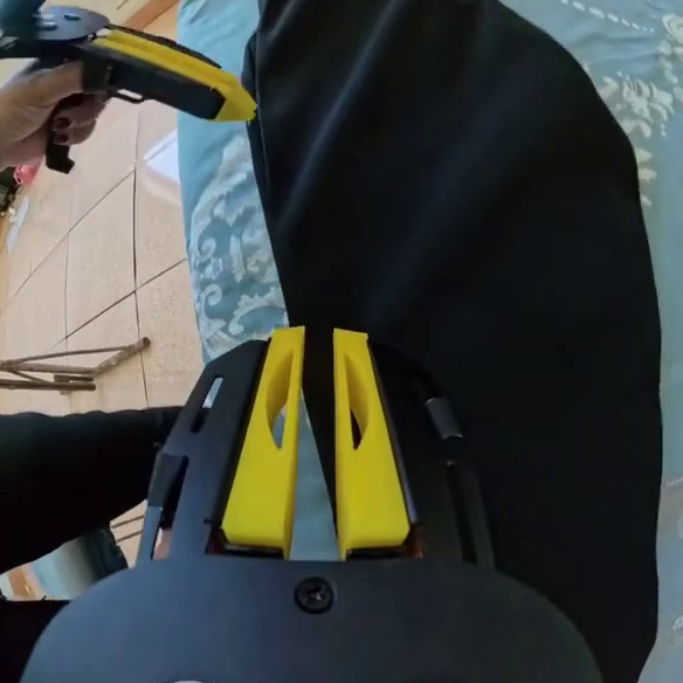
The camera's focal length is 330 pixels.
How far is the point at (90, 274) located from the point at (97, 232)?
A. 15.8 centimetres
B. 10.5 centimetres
A
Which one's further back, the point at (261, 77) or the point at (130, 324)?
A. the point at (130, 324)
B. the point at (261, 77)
A
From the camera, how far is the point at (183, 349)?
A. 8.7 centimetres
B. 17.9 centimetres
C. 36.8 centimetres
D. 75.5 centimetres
D
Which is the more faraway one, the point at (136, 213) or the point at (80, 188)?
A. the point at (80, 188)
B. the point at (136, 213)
A
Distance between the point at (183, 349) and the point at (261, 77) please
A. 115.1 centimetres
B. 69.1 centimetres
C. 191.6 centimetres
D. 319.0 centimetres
B
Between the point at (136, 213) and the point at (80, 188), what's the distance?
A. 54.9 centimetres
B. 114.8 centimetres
A
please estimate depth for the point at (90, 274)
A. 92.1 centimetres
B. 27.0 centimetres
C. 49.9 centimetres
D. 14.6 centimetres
A
